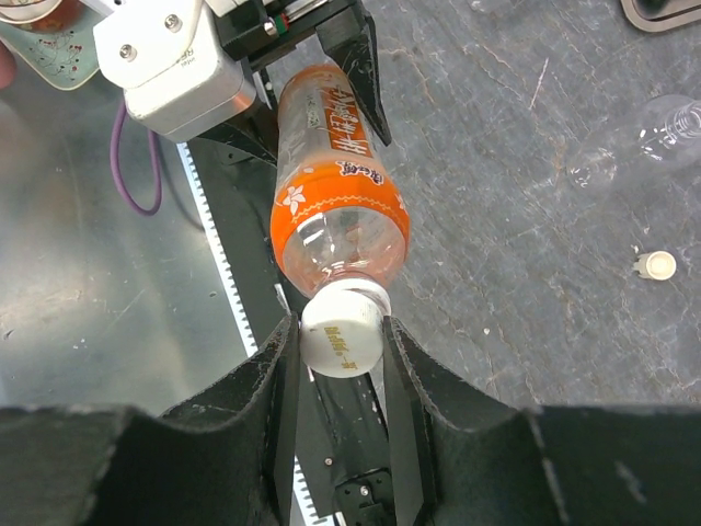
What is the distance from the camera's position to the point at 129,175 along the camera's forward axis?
0.541m

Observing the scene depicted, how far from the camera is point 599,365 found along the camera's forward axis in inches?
19.93

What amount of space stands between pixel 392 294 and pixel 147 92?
406mm

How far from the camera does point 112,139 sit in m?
0.506

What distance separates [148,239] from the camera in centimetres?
53.7

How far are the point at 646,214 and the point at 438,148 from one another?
0.261m

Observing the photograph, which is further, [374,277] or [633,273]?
[633,273]

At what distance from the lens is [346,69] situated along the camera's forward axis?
221 millimetres

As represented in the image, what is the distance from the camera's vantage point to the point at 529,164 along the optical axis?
518 millimetres

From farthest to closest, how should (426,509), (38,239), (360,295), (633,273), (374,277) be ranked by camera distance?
(38,239)
(633,273)
(374,277)
(360,295)
(426,509)

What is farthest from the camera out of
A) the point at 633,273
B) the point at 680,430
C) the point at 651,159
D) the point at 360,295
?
the point at 633,273

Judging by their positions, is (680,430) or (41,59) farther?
(41,59)

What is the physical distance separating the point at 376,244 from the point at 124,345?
475 millimetres

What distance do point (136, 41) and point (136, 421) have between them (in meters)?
0.153

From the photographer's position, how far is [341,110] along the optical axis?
241mm

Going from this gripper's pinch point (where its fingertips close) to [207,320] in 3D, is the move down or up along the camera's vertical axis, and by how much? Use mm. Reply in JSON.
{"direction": "down", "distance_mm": 49}

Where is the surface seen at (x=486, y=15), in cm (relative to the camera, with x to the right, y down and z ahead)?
(17.2, -30.8, 52.7)

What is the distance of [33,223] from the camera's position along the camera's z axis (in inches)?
21.49

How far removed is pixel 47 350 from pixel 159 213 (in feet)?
0.740

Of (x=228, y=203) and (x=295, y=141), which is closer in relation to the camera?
(x=295, y=141)

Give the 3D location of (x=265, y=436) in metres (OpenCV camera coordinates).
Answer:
(-0.012, 0.026, 0.063)

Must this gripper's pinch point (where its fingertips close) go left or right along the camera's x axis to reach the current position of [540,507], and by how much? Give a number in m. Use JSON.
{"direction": "right", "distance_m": 0.016}

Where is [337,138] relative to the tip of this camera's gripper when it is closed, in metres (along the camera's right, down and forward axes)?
(-0.003, -0.082, 0.060)

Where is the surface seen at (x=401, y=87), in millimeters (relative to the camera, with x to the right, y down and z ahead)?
(66, -219, 530)

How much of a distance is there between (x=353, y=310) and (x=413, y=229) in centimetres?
39.8

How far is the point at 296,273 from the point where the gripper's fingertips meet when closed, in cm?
4.3

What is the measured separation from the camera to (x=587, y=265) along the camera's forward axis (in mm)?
510
